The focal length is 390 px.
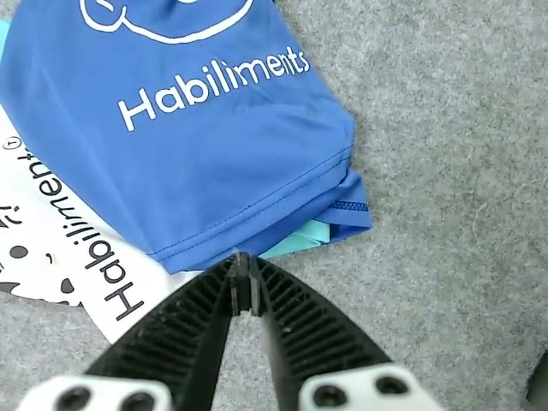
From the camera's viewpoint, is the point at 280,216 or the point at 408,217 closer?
the point at 280,216

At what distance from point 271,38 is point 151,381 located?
0.727ft

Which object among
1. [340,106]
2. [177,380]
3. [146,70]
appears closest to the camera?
[177,380]

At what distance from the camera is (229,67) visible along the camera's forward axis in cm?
22.6

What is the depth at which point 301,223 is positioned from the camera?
0.802 feet

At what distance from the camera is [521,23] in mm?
279

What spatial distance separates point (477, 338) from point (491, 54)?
20.7 cm

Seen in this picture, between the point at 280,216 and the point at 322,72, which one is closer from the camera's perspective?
the point at 280,216

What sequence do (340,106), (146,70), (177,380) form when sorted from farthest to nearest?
(340,106)
(146,70)
(177,380)

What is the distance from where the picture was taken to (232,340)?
0.293 meters

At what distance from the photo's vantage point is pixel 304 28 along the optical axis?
0.284 m

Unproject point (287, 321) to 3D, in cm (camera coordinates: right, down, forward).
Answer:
(0.6, 3.0, 9.8)

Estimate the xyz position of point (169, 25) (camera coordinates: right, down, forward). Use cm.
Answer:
(-5.3, -9.9, 22.1)

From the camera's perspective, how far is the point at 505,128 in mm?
283

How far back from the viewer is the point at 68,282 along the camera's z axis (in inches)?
10.21

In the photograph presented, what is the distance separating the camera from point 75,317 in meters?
0.298

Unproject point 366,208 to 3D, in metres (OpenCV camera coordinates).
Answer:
(0.069, 0.005, 0.263)

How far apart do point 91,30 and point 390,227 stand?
23.3 centimetres

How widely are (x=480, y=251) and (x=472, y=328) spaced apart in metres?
0.058

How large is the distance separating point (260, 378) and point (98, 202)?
0.174 m

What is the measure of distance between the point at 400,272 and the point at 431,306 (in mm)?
33

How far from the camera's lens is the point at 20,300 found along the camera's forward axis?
0.299 metres

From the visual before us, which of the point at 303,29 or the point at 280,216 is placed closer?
the point at 280,216
